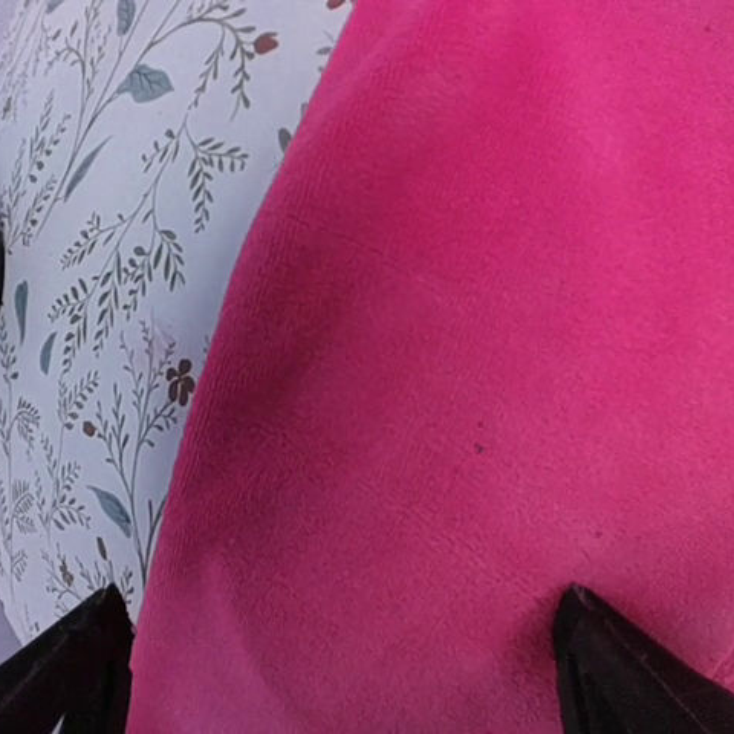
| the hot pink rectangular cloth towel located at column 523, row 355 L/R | right |
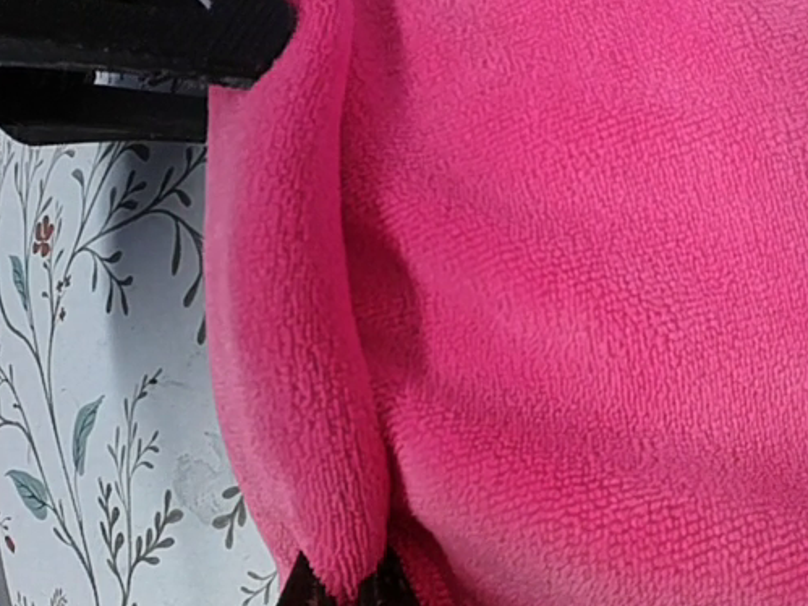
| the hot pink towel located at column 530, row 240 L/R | right |
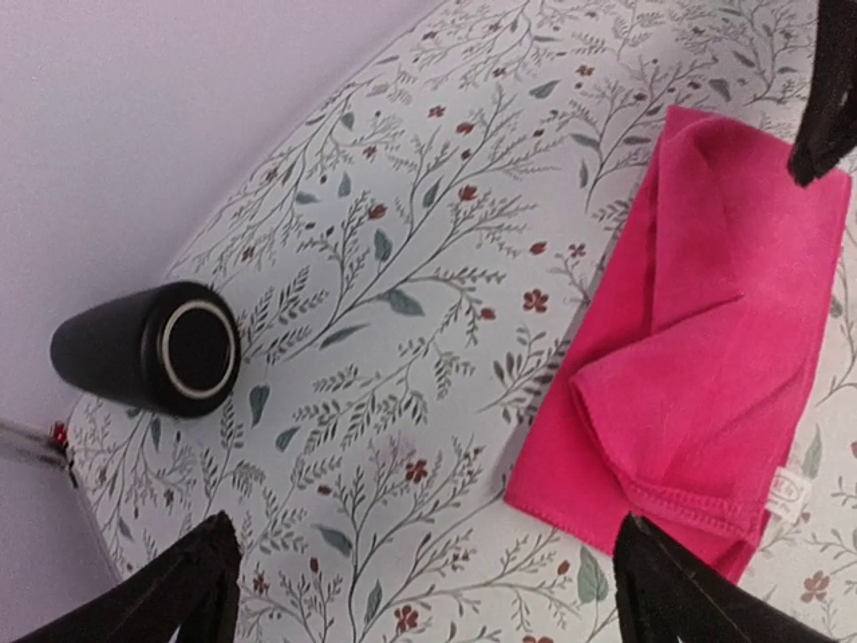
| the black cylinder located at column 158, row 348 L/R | left |
